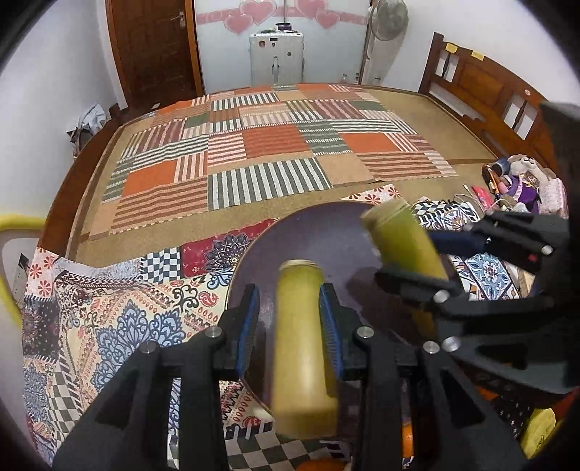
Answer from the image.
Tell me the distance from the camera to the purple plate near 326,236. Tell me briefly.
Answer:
7.4 in from the camera.
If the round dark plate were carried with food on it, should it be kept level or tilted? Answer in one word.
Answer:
Level
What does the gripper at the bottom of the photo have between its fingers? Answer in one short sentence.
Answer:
It has a long, yellowish-green object between its fingers.
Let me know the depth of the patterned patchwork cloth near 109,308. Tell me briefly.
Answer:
6.2 in, roughly.
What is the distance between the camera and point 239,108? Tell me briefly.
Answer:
30.4 in, roughly.
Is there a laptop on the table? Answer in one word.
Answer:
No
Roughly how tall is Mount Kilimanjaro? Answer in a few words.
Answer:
About 5,900 metres
